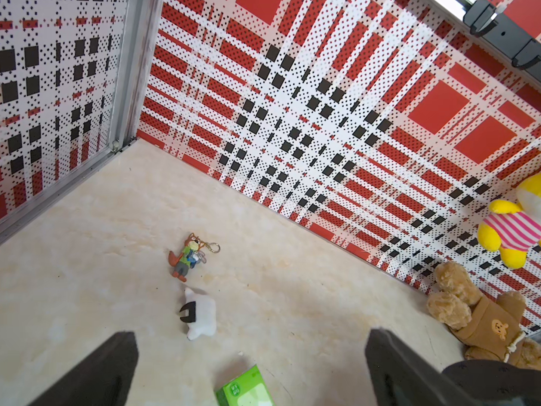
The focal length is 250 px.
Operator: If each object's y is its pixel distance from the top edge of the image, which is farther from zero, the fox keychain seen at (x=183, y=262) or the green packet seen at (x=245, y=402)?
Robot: the green packet
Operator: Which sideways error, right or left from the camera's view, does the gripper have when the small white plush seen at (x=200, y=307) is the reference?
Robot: right
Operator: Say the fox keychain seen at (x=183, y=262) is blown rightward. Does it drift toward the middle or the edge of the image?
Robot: the middle
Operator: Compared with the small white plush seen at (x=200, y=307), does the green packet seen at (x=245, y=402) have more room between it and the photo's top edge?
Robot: yes
